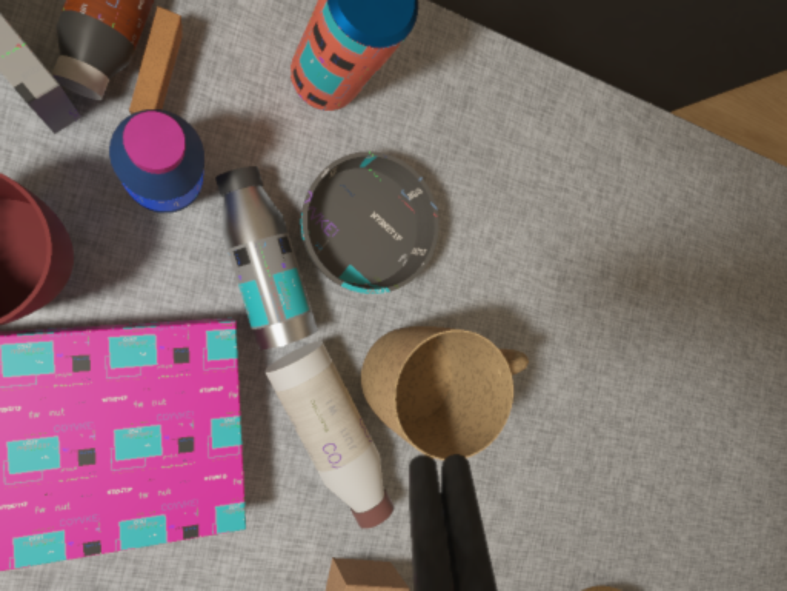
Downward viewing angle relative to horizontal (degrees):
71
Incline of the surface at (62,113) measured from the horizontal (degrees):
90
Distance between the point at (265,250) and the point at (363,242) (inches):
3.4
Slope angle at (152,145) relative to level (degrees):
0
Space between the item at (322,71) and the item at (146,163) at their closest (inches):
3.5
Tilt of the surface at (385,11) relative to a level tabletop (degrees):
0
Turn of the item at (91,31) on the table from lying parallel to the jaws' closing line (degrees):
70
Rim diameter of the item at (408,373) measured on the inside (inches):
3.3
